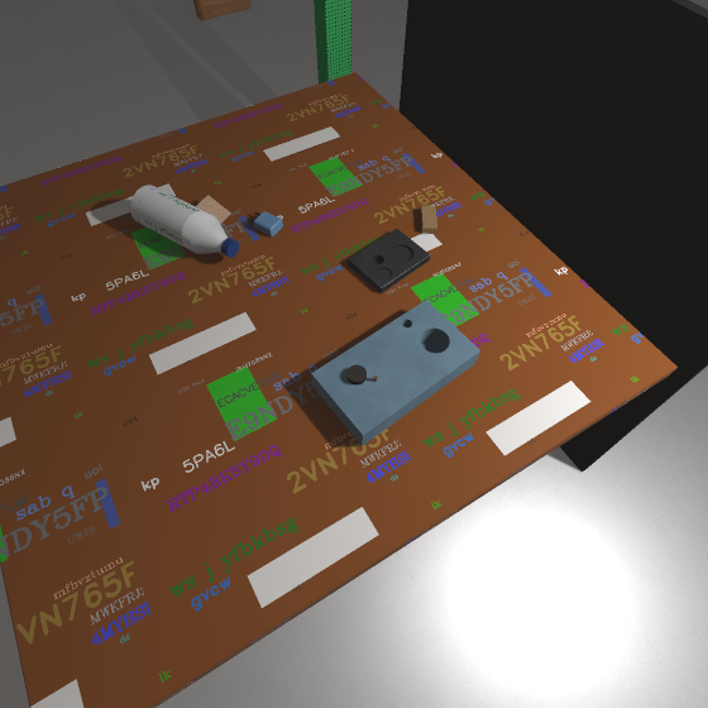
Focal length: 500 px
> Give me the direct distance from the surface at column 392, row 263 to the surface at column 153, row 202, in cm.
40.9 centimeters.
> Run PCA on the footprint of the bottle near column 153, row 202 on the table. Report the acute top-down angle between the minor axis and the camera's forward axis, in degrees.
33 degrees.
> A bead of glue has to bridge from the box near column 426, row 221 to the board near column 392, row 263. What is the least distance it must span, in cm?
3.5 centimeters.
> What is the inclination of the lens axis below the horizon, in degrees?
58 degrees.
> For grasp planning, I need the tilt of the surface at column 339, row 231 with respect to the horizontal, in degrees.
0 degrees.
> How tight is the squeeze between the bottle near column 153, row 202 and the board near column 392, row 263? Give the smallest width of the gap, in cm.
18.1 centimeters.
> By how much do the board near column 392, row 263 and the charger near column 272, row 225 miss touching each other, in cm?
14.6 centimeters.
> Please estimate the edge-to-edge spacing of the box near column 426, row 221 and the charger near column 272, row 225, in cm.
24.6 centimeters.
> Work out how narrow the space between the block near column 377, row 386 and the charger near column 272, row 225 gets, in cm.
28.5 centimeters.
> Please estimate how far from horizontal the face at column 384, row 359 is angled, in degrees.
0 degrees.
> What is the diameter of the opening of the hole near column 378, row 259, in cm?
2.0 centimeters.
